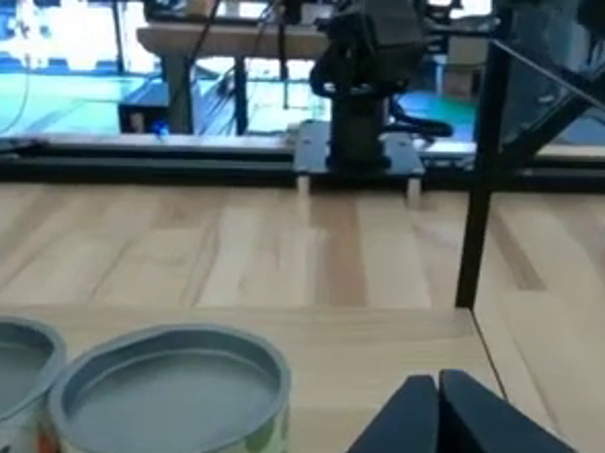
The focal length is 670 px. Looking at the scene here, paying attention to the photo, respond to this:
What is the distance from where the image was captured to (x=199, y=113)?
2.07 m

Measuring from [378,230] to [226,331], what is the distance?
35.6 cm

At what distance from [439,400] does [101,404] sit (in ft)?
0.42

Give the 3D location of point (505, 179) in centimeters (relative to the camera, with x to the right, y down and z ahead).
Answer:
(20.4, -4.7, 65.5)

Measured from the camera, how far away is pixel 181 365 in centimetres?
21.2

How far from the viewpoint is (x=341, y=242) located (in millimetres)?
534

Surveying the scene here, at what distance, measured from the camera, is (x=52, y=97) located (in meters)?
3.67

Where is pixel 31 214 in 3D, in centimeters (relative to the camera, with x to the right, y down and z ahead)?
(-22.6, -0.9, 58.9)

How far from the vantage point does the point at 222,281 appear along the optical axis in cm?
47.1

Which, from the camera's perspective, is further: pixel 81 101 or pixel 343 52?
pixel 81 101

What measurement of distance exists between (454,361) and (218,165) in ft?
1.37

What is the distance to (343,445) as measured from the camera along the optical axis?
0.823ft

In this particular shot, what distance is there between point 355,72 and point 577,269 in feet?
0.87

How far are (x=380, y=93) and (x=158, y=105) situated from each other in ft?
5.98

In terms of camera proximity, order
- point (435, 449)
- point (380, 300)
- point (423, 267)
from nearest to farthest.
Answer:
1. point (435, 449)
2. point (380, 300)
3. point (423, 267)

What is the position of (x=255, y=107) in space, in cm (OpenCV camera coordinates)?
(-19.8, -52.2, 305.1)

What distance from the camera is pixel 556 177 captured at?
0.66 meters

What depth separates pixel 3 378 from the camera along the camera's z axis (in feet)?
0.68

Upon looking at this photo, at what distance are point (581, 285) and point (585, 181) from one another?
226mm

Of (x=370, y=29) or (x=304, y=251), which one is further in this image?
(x=370, y=29)

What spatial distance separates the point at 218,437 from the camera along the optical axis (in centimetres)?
18.1

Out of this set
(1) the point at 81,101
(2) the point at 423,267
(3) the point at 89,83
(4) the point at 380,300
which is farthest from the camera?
(3) the point at 89,83
